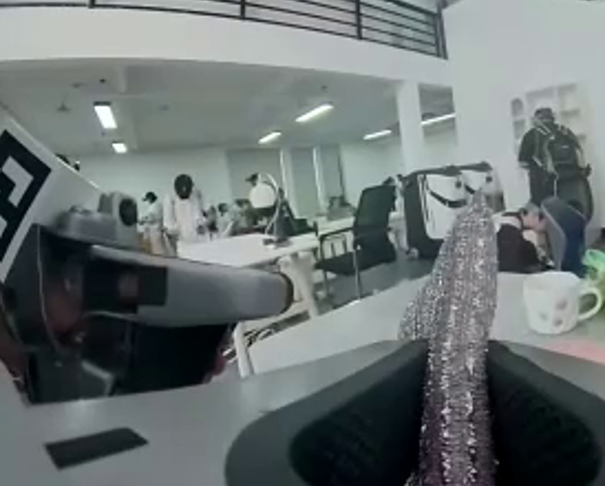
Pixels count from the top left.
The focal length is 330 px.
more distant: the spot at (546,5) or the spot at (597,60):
the spot at (546,5)
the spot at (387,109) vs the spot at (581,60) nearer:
the spot at (581,60)
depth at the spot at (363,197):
2.87m
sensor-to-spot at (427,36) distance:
4.20m
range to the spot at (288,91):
4.19m
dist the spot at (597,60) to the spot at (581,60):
0.19m
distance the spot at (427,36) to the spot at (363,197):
3.24m
